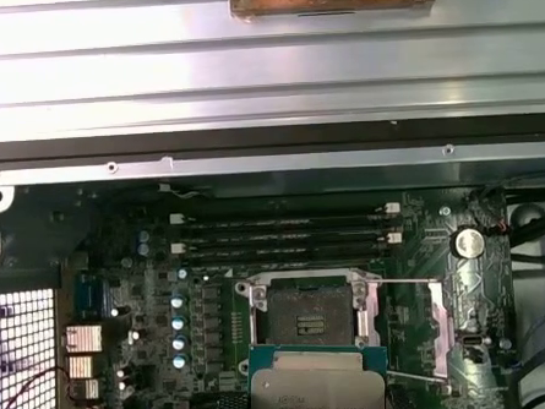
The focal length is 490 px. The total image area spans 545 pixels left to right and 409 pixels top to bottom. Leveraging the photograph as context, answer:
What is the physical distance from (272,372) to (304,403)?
0.047ft

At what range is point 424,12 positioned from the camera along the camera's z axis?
1.234ft

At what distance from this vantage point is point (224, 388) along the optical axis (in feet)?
1.091

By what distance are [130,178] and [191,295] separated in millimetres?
158

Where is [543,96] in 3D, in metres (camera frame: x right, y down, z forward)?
(0.204, -0.082, 0.360)

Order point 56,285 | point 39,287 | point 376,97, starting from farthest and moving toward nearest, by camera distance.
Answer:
point 376,97, point 56,285, point 39,287

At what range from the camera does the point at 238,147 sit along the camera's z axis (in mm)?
200

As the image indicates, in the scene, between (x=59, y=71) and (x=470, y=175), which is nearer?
(x=470, y=175)

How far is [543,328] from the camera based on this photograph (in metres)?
0.340

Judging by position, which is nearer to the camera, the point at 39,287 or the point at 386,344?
the point at 39,287

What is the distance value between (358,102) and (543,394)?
252 millimetres

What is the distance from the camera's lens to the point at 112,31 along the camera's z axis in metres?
0.386

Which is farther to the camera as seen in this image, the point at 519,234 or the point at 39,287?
the point at 519,234

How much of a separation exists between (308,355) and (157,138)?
0.344 feet

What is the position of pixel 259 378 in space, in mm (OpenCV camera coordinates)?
(-4, 58, 159)

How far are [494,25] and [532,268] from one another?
0.187m

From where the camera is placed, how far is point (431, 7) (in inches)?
14.82

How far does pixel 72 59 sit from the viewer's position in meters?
0.384

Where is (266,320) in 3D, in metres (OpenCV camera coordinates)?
(-0.004, 0.080, 0.336)

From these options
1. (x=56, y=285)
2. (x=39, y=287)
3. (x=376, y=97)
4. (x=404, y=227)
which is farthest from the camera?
(x=376, y=97)

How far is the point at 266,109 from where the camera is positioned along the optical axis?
0.372m

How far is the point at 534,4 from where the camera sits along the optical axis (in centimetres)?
37.0

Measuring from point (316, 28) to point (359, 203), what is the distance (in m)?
0.143
